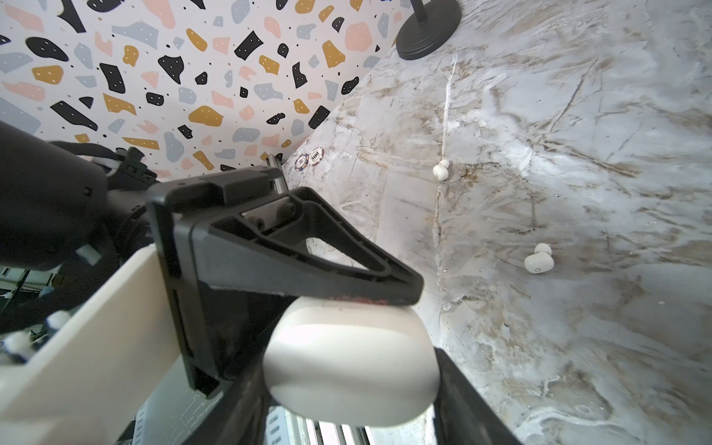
distance the white charging case at column 351, row 362 to the spot at pixel column 374, row 276 ... 28 mm
depth at the spot at pixel column 201, row 82 ... 481 mm
additional distance the spot at pixel column 572, row 426 beyond the spot at pixel column 374, row 276 ... 89 mm
the spot at pixel column 310, row 406 camera depth ... 87 mm
the spot at pixel column 583, row 117 ↔ the spot at pixel column 310, row 406 distance ... 341 mm
distance the spot at pixel column 572, row 426 to the spot at pixel column 201, row 82 ... 668 mm
